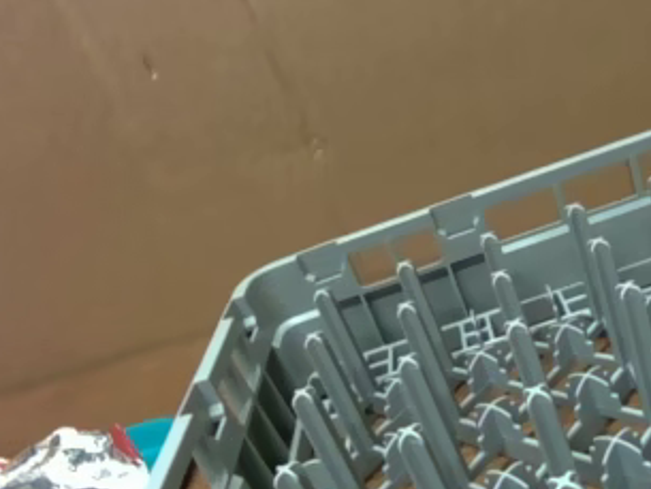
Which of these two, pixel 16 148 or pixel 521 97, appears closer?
pixel 521 97

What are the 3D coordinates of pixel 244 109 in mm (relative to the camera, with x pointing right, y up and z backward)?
(-64, 112, -605)

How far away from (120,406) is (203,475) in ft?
1.395

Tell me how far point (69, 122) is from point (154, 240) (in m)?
0.121

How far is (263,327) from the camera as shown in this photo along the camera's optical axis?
458 millimetres

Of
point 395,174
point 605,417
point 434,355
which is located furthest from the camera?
point 395,174

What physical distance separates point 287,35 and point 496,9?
168 millimetres

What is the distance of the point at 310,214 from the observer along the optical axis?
0.629 metres

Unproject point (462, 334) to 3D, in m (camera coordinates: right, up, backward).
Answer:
(0.091, -0.059, -0.449)

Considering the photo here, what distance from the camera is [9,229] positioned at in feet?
2.267

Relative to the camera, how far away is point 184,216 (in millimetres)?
653

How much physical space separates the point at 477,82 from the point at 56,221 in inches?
15.71

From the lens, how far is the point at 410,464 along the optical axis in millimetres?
262

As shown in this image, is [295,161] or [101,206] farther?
[101,206]

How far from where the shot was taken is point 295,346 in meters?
0.461

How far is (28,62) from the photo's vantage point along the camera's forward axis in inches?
24.62

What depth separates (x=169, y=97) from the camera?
614mm

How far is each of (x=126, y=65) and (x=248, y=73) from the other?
101 mm

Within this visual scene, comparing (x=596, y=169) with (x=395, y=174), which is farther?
(x=395, y=174)

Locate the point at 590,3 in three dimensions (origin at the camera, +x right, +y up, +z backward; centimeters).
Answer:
(20.6, 18.8, -52.0)

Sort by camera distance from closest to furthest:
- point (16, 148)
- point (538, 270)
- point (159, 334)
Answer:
point (538, 270)
point (16, 148)
point (159, 334)

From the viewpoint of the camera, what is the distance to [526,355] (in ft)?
1.197

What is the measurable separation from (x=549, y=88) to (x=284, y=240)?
0.877 ft
